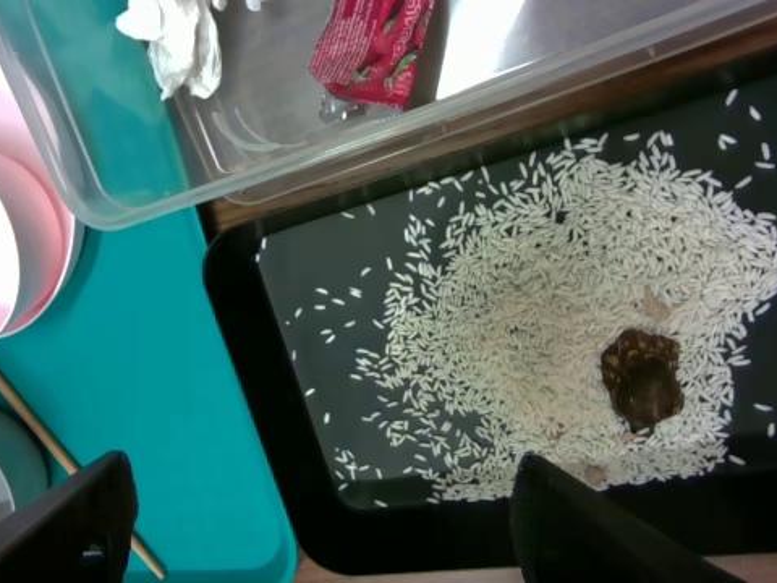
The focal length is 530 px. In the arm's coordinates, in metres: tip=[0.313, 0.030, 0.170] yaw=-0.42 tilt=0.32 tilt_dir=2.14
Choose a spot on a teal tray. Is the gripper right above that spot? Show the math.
Teal tray: at (118, 365)
Spot straight below the gripper: (419, 275)
Gap right in the picture ≈ -0.183 m
Gap up in the picture ≈ -0.072 m
Picture right, in the arm's axes = (cos(yaw), sin(yaw)) = (cos(-0.42), sin(-0.42)) = (0.913, -0.408)
Picture up, in the arm's axes = (-sin(yaw), cos(yaw)) = (0.408, 0.913)
Move = gap right × picture right + gap up × picture up = -0.183 × (0.913, -0.408) + (-0.072) × (0.408, 0.913) = (-0.196, 0.009) m
Goal = tip + move = (0.313, 0.030) + (-0.196, 0.009) = (0.117, 0.039) m
Length of the move = √((-0.196)² + 0.009²) = 0.196 m
Lined up (within 0.02 m)? 0.196 ≥ 0.02, so no
